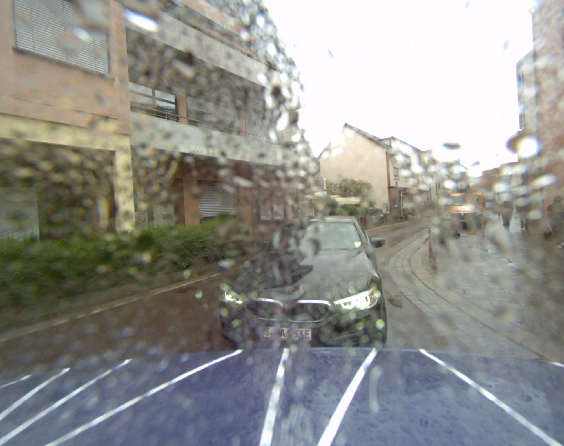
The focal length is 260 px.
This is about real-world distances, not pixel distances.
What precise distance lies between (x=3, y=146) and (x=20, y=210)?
9.77ft

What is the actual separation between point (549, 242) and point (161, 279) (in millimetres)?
11296

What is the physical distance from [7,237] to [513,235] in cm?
2058

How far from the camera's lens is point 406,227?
67.9 feet

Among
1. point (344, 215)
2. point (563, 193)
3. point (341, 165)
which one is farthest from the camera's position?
point (341, 165)

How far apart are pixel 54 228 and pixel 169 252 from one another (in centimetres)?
510

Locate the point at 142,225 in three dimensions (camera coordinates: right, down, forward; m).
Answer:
(-4.91, 0.09, 9.48)

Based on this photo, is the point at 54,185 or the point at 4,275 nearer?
the point at 4,275

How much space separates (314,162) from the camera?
105 ft

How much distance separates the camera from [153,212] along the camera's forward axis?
386 inches

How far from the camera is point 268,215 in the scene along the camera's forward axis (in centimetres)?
1395

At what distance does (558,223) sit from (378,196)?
2016 cm

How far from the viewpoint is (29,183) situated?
737cm

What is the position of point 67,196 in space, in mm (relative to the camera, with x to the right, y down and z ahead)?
(-6405, -788, 8021)

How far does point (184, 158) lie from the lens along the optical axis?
30.4 feet

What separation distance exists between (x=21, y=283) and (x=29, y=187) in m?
4.71

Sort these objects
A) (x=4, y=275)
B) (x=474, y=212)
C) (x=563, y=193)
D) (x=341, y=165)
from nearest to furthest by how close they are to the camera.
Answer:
(x=4, y=275) → (x=563, y=193) → (x=474, y=212) → (x=341, y=165)

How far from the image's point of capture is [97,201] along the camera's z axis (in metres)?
8.51

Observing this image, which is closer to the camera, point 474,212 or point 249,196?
point 249,196

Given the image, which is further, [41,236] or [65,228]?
[65,228]

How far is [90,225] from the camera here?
27.6 ft

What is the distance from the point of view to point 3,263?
412cm

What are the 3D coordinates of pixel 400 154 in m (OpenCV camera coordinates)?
(12.23, -7.02, 26.73)
